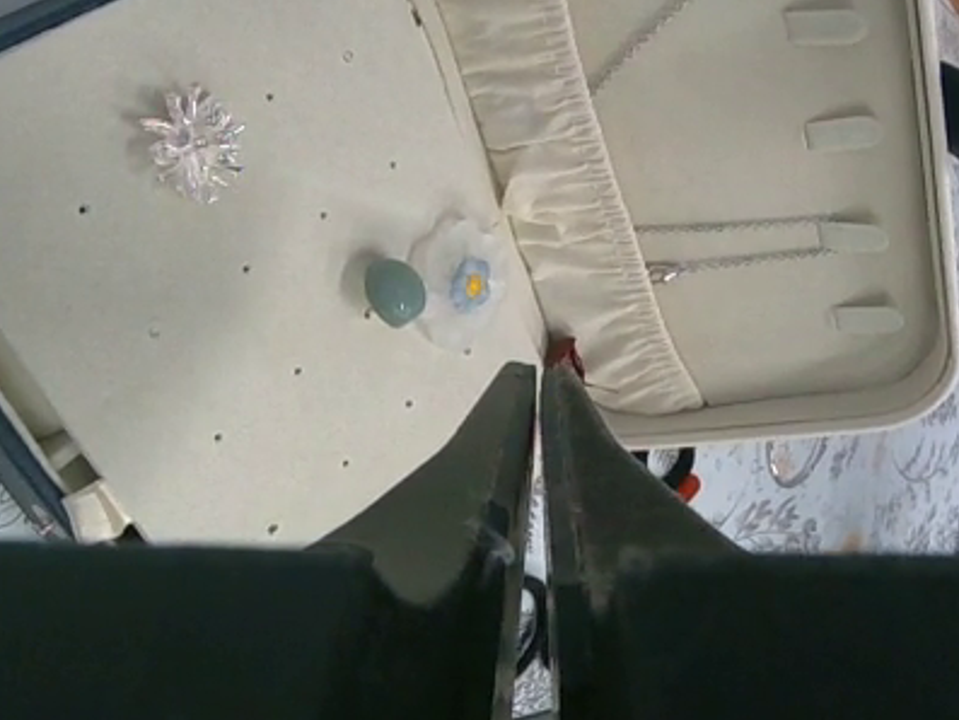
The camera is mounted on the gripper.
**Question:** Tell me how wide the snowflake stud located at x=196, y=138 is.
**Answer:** 0.017 m

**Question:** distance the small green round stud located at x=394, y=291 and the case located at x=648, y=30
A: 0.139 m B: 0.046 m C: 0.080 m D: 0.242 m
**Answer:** C: 0.080 m

